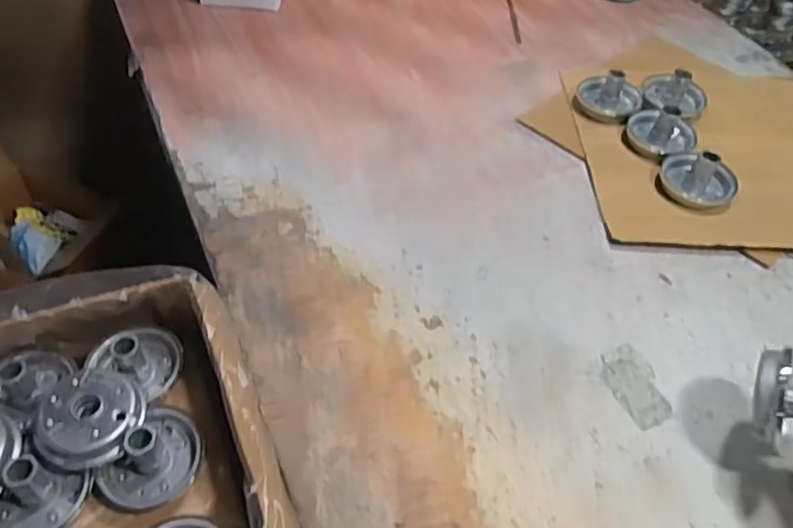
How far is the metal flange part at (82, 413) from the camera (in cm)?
56.1
